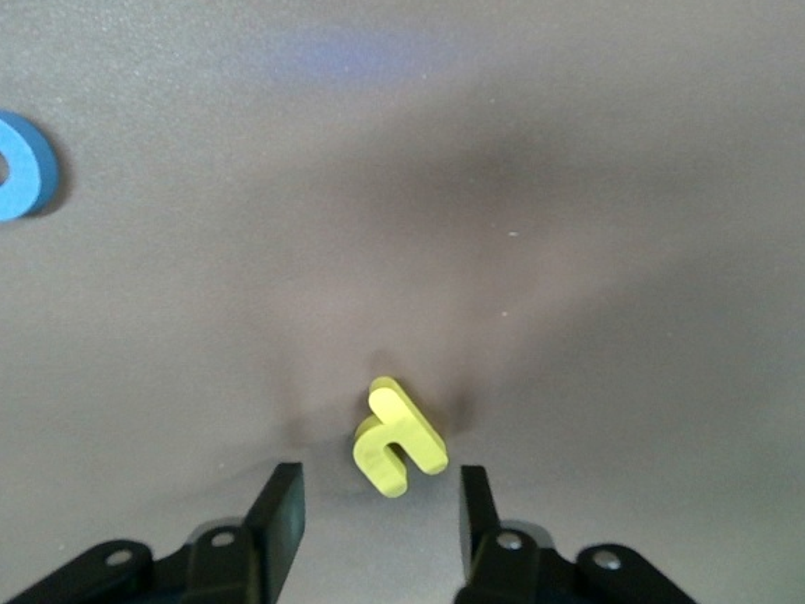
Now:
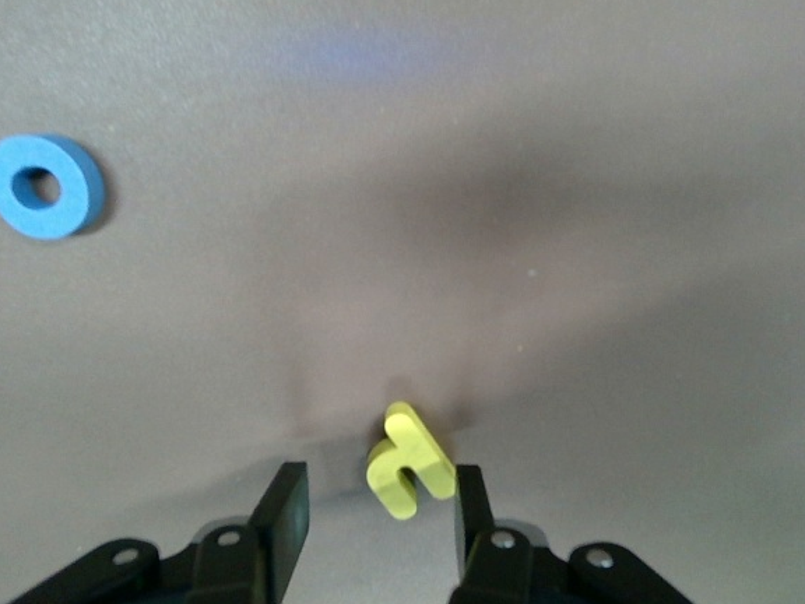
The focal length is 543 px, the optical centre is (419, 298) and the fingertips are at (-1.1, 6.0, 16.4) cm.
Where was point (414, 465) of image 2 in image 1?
[402, 441]
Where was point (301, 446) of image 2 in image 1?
[285, 429]
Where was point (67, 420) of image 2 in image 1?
[40, 414]
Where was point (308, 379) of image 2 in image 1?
[287, 357]
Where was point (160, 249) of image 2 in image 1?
[121, 228]
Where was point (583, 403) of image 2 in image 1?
[577, 380]
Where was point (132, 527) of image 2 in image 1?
[122, 527]
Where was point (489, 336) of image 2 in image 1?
[477, 311]
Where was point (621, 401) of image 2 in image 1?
[616, 378]
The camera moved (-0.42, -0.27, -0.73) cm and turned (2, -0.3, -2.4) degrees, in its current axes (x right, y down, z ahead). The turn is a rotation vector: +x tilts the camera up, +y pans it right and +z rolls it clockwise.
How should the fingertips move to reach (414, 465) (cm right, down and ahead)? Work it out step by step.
Match in image 1: (402, 441)
Lens distortion: small
With the camera's turn undone = (402, 441) rotated by (-2, 0.3, 2.4) degrees = (398, 461)
Shift in x = 398 - 414 = -16 px
Pixels from centre = 398 - 419 = -21 px
Depth = (focal length * move right - pixels from centre * move ahead) / shift = (543 * (-0.42) - (-21) * (-0.73)) / (-16) = (-228.06 - 15.33) / (-16) = -243.39 / (-16) = 15.2 cm
Right of the camera = (x - centre x) * depth / focal length = (414 - 419) * 15.2 / 543 = -0.1 cm
Down from the camera = (y - centre y) * depth / focal length = (465 - 298) * 15.2 / 543 = 4.7 cm
From the fingertips = (right, down, depth) - fingertips = (-0.1, 4.7, 15.2) - (-1.1, 6.0, 16.4) = (1.0, -1.3, -1.2) cm
Between the fingers? maybe
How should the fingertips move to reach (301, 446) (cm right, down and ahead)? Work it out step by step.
Match in image 1: (285, 429)
Lens distortion: small
With the camera's turn undone = (285, 429) rotated by (-2, 0.3, 2.4) degrees = (281, 443)
Shift in x = 281 - 301 = -20 px
Pixels from centre = 281 - 419 = -138 px
Depth = (focal length * move right - pixels from centre * move ahead) / shift = (543 * (-0.42) - (-138) * (-0.73)) / (-20) = (-228.06 - 100.74) / (-20) = -328.8 / (-20) = 16.4 cm
Right of the camera = (x - centre x) * depth / focal length = (301 - 419) * 16.4 / 543 = -3.6 cm
Down from the camera = (y - centre y) * depth / focal length = (446 - 298) * 16.4 / 543 = 4.5 cm
From the fingertips = (right, down, depth) - fingertips = (-3.6, 4.5, 16.4) - (-1.1, 6.0, 16.4) = (-2.5, -1.5, 0.0) cm
Between the fingers? maybe
